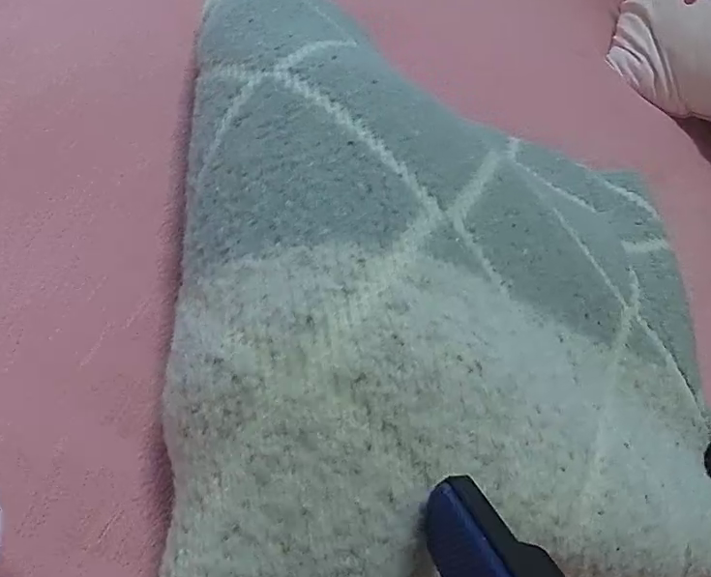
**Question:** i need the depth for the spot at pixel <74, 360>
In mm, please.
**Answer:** 156mm

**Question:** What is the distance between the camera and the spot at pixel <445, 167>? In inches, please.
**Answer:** 7.1in

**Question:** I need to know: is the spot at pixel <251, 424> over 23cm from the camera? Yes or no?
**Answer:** no

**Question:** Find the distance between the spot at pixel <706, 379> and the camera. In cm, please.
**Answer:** 34.9cm

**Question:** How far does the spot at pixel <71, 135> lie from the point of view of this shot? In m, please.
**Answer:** 0.204m

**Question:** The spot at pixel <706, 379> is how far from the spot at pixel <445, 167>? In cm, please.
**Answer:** 28.7cm

